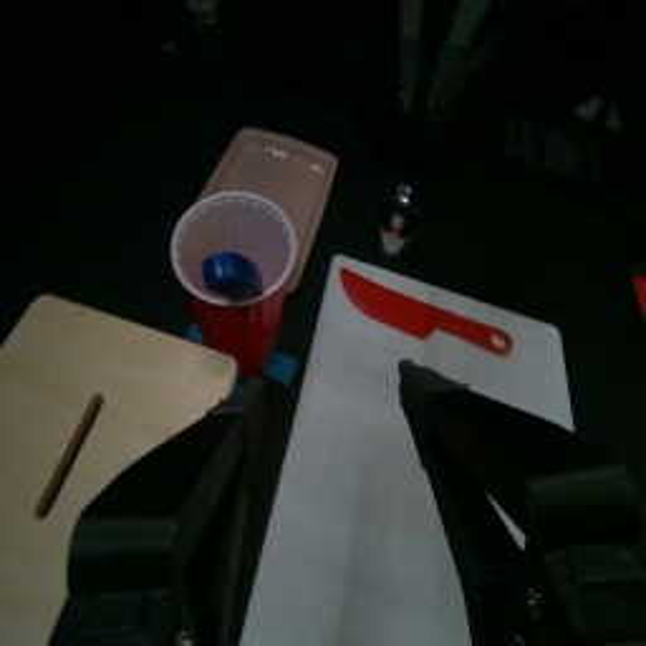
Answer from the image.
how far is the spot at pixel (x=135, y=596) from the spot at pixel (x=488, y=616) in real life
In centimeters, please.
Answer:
8.2
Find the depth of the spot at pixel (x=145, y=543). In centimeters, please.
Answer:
7.0
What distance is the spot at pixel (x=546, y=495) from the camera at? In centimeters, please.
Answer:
7.2
